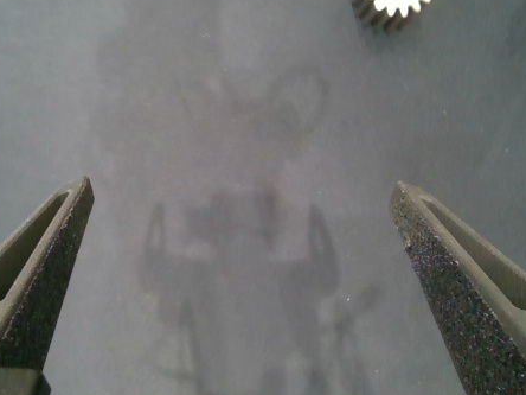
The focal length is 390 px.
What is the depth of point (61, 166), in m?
0.27
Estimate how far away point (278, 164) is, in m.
0.26
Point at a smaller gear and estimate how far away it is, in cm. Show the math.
Pixel: (387, 7)
Endpoints: (355, 10), (419, 10)
Span in the image = 419 - 355 = 64 px
True span: about 3.8 cm
Distance from the camera = focal length * true span / span in the image = 390 * 3.8 / 64 = 23.2 cm
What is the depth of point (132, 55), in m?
0.26
